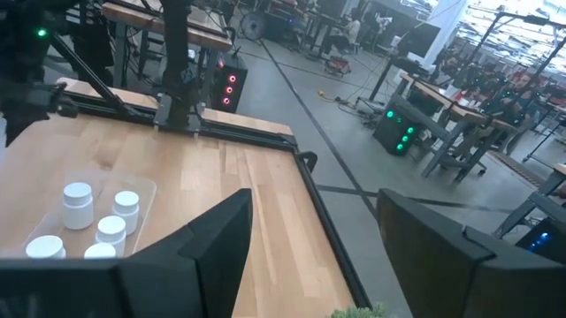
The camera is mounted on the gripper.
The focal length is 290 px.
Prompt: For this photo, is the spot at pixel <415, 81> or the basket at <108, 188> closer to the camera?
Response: basket at <108, 188>

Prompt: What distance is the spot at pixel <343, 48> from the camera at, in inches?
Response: 216.1

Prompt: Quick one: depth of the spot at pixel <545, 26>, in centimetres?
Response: 340.7

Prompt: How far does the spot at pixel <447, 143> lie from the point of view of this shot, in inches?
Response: 132.0

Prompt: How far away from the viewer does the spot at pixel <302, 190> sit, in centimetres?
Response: 79.6

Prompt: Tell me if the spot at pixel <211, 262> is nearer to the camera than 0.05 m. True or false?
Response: False.

